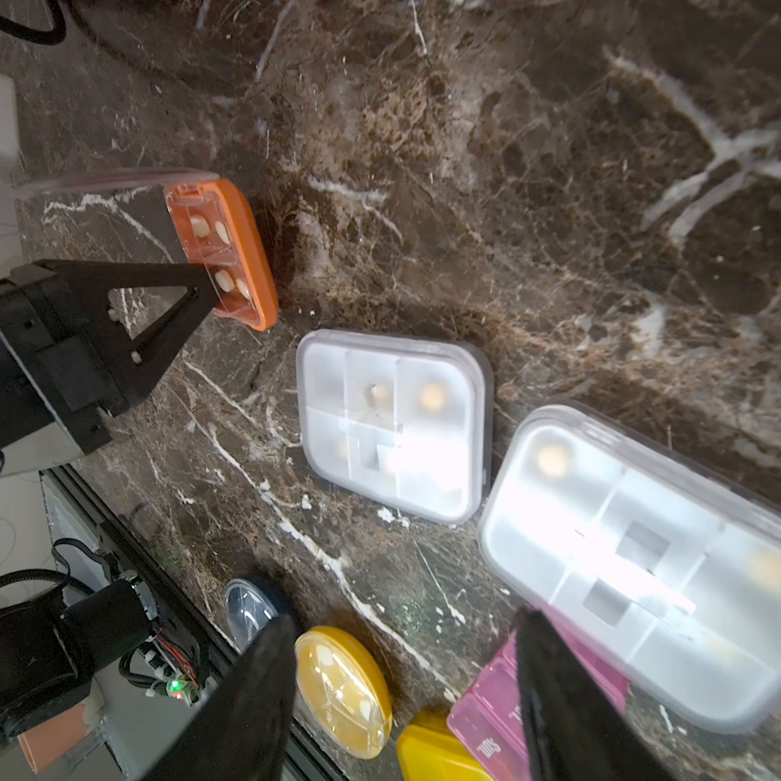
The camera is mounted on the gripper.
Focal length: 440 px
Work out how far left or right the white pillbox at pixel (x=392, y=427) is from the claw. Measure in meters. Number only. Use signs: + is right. -0.007
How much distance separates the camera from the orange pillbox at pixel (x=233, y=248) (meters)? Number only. 0.212
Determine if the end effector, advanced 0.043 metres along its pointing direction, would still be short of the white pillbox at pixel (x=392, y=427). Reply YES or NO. YES
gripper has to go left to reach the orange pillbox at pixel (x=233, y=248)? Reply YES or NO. YES
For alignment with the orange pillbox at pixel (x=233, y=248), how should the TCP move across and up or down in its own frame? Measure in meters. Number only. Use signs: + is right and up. -0.085, 0.049
